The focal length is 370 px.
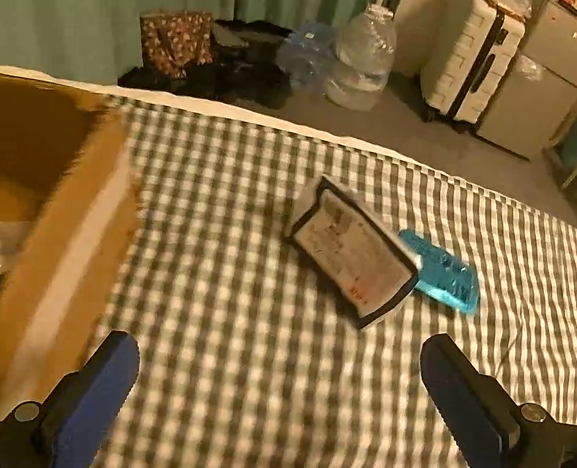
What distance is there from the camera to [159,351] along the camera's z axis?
0.266 meters

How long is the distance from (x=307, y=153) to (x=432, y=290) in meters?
0.190

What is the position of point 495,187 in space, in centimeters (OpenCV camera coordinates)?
(90.8, -20.2, 141.4)

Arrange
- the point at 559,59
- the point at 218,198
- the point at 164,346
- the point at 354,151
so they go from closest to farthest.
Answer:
1. the point at 164,346
2. the point at 218,198
3. the point at 354,151
4. the point at 559,59

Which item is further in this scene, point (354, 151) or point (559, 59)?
point (559, 59)

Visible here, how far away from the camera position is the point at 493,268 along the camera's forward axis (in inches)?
14.23

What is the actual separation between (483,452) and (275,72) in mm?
1541

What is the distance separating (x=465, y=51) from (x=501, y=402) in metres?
1.549

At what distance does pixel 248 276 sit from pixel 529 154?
180.4 centimetres

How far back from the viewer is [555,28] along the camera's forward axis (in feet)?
3.324

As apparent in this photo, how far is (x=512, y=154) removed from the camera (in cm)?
157.3

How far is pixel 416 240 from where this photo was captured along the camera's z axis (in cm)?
34.7

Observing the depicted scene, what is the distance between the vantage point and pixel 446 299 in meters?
0.312

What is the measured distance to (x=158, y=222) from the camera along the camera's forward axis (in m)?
0.327

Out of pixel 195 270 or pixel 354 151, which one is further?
pixel 354 151

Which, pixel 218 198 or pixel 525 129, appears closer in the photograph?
pixel 218 198

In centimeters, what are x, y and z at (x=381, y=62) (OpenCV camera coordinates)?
(36.4, -66.6, 128.1)

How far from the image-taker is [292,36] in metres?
1.373

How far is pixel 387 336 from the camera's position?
30.5 centimetres

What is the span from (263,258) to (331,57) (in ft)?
4.190

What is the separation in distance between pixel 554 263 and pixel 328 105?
1.240 metres

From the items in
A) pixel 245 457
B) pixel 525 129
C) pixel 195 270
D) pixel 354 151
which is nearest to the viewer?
pixel 245 457

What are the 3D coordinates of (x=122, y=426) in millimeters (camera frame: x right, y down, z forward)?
(-123, 145, 227)
